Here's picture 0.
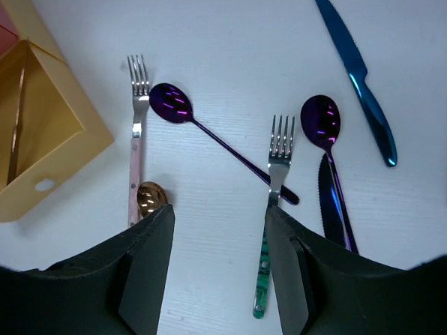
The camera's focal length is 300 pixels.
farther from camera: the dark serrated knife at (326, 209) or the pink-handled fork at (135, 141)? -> the pink-handled fork
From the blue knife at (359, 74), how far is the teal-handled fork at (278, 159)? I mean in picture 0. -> approximately 123 millimeters
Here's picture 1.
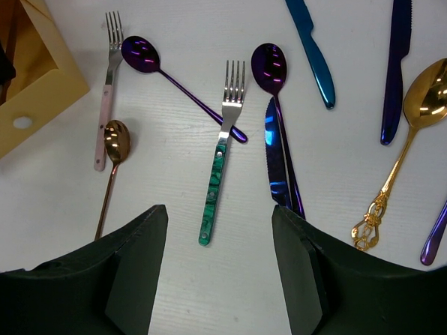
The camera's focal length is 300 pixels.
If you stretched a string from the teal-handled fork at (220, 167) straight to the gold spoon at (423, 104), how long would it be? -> approximately 211 millimeters
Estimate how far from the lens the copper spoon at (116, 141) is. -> approximately 355 millimeters
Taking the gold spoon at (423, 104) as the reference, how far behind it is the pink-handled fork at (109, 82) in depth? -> approximately 103 millimeters
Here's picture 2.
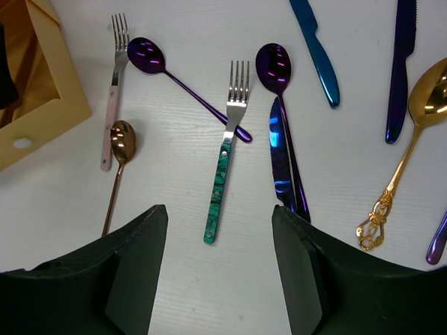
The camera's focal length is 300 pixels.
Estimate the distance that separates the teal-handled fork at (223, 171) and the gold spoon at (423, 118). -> approximately 208 millimeters
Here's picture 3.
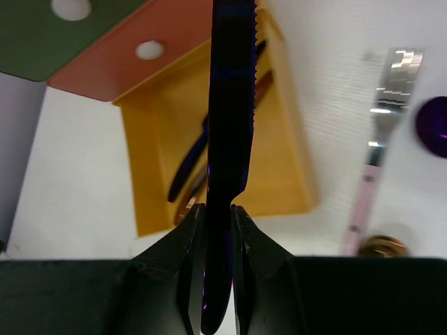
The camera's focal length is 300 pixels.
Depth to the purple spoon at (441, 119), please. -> approximately 226 millimeters
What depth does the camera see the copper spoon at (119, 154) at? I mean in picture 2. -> approximately 365 millimeters
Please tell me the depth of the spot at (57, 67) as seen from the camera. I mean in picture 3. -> approximately 234 millimeters
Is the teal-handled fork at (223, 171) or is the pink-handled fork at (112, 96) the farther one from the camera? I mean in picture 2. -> the pink-handled fork
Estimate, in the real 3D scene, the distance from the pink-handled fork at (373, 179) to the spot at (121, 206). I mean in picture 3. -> approximately 310 millimeters
